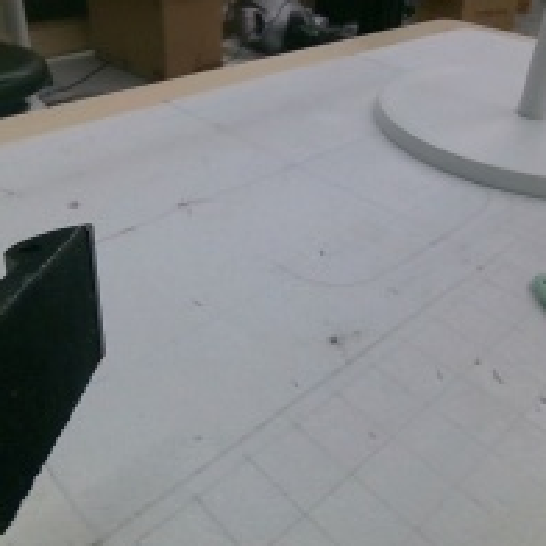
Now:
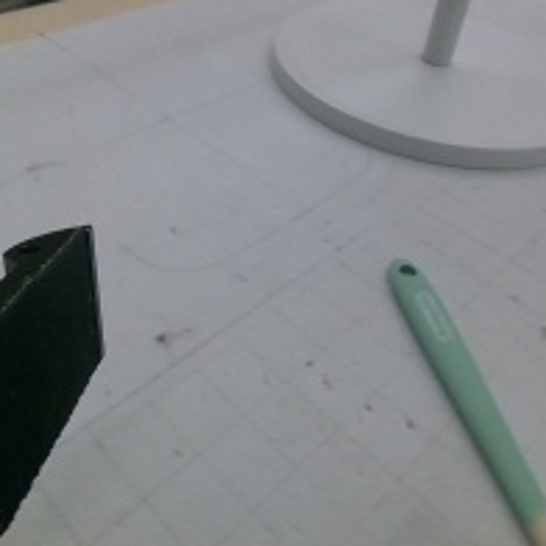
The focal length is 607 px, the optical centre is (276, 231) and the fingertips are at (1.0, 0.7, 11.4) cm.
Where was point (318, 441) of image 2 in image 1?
[503, 427]
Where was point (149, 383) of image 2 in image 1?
[331, 376]
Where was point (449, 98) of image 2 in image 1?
out of view
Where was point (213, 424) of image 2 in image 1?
[399, 411]
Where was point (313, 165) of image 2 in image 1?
[438, 201]
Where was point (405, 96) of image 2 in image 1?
[510, 142]
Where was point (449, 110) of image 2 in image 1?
out of view
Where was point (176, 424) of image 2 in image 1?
[365, 411]
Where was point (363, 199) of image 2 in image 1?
[492, 227]
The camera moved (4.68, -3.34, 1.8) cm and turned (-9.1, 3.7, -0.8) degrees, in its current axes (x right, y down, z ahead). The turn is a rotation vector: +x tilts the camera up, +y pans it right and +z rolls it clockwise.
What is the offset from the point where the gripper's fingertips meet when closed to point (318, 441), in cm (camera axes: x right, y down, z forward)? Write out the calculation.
In image 1: (503, 427)
Lens distortion: small
Without the rotation = (503, 427) rotated by (9.1, -3.7, 0.8) degrees = (450, 325)
Shift in x = 450 - 318 = 132 px
Pixels from centre = 450 - 276 = 174 px
Depth = (focal length * move right - pixels from centre * move ahead) / shift = (607 * 4.68 - 174 * 1.8) / 132 = (2840.76 - 313.2) / 132 = 2527.56 / 132 = 19.1 cm
Right of the camera = (x - centre x) * depth / focal length = (318 - 276) * 19.1 / 607 = 1.3 cm
Down from the camera = (y - centre y) * depth / focal length = (441 - 231) * 19.1 / 607 = 6.6 cm
From the fingertips = (right, down, depth) - fingertips = (1.3, 6.6, 19.1) - (1.0, 0.7, 11.4) = (0.3, 5.9, 7.7) cm
Is that point where the fingertips would close? no
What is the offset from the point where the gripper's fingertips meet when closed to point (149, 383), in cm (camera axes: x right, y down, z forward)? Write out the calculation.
In image 1: (331, 376)
Lens distortion: small
Without the rotation = (331, 376) rotated by (9.1, -3.7, 0.8) degrees = (289, 277)
Shift in x = 289 - 149 = 140 px
Pixels from centre = 289 - 276 = 13 px
Depth = (focal length * move right - pixels from centre * move ahead) / shift = (607 * 4.68 - 13 * 1.8) / 140 = (2840.76 - 23.4) / 140 = 2817.36 / 140 = 20.1 cm
Right of the camera = (x - centre x) * depth / focal length = (149 - 276) * 20.1 / 607 = -4.2 cm
Down from the camera = (y - centre y) * depth / focal length = (383 - 231) * 20.1 / 607 = 5.0 cm
From the fingertips = (right, down, depth) - fingertips = (-4.2, 5.0, 20.1) - (1.0, 0.7, 11.4) = (-5.2, 4.3, 8.7) cm
Is that point where the fingertips would close? no
